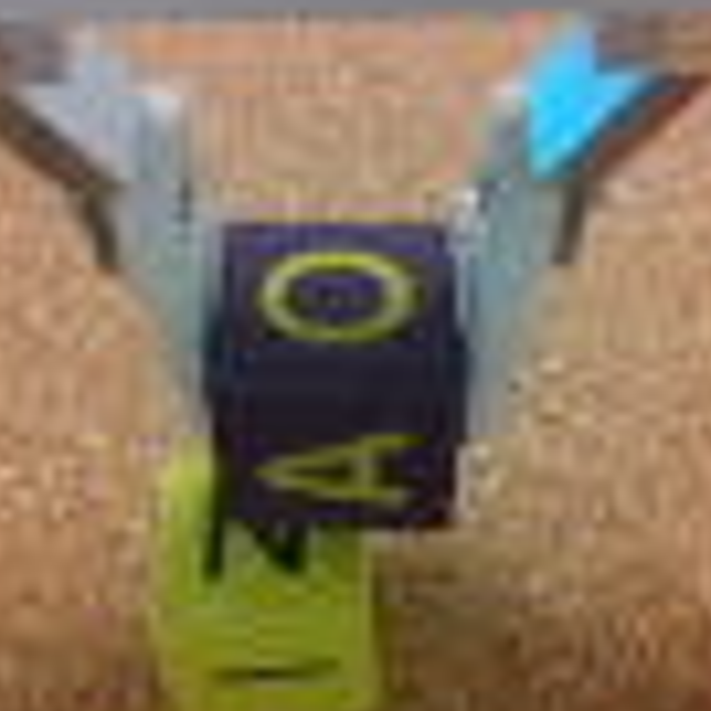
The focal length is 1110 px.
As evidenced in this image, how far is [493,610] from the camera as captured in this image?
205 mm

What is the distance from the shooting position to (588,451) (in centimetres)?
23.1

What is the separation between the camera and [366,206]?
295mm

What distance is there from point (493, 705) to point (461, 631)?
0.050 ft

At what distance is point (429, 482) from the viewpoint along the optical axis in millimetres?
184

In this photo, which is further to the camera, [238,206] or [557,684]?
[238,206]

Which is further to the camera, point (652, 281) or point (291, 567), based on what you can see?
point (652, 281)

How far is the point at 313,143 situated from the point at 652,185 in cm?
9.5

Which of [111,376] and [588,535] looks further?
[111,376]

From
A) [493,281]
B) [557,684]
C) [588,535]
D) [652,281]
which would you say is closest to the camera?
[493,281]

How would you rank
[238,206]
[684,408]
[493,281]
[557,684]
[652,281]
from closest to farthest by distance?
[493,281] → [557,684] → [684,408] → [652,281] → [238,206]

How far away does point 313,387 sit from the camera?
0.166 m

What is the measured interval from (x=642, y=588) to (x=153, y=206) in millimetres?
115

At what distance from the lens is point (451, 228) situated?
7.22 inches

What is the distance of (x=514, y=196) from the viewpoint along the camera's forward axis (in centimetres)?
15.3

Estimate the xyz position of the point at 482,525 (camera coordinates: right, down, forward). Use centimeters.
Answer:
(2.5, 3.3, 21.8)

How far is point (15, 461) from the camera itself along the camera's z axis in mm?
237

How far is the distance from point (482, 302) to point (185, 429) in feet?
0.314

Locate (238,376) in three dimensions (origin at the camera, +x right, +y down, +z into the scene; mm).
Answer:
(-17, 3, 167)

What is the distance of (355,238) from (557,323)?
9.0 centimetres

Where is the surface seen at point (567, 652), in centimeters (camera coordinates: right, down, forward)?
(3.8, 5.3, 19.7)

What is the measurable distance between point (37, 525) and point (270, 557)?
7.1 centimetres

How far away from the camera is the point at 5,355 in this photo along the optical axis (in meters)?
0.261
